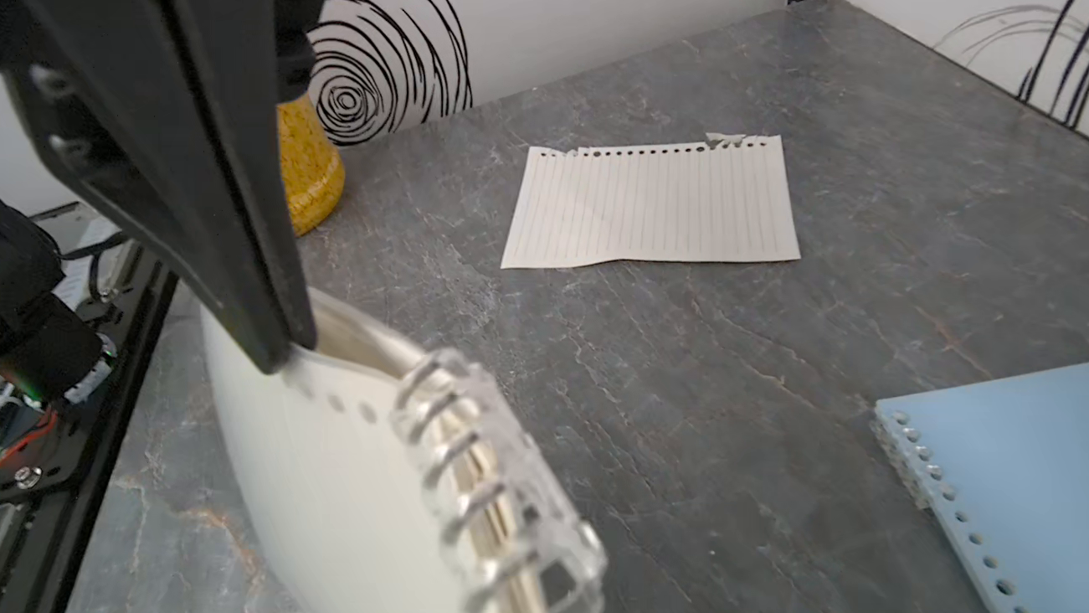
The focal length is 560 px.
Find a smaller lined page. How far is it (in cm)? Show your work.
Position in the image: (680, 200)
Endpoints: (516, 206), (788, 198)
Size in the image = sqrt((788 - 516)**2 + (206 - 198)**2) = 272 px
Actual size ~ 20.6 cm
Distance from the camera = focal length * actual size / size in the image = 560 * 20.6 / 272 = 42.4 cm
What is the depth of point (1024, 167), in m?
0.379
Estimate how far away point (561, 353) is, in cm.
36.8
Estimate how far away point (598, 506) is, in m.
0.297
